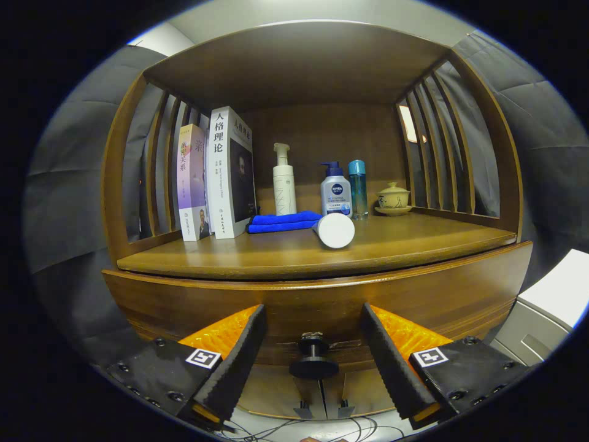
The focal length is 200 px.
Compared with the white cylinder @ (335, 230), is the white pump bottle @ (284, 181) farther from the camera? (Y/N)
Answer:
Y.
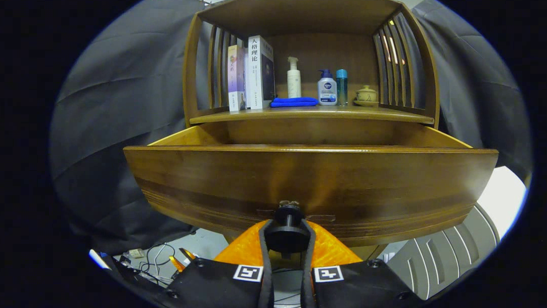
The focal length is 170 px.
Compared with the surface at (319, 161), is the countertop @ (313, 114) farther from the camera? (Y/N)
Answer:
Y.
